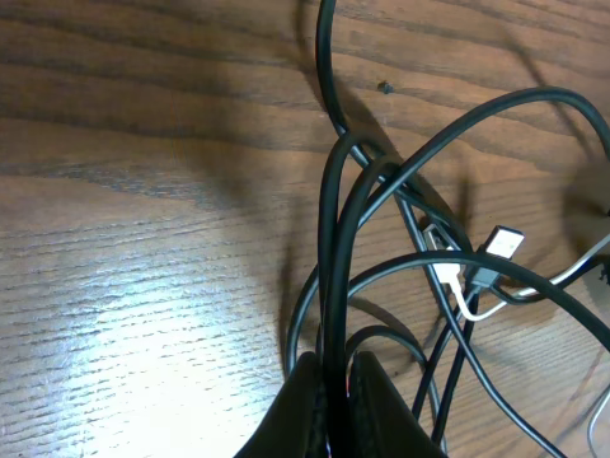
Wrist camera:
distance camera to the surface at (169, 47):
5 in.
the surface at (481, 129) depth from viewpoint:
7 in.
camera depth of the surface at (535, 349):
10 in.
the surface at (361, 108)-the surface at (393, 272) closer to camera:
The surface at (361, 108).
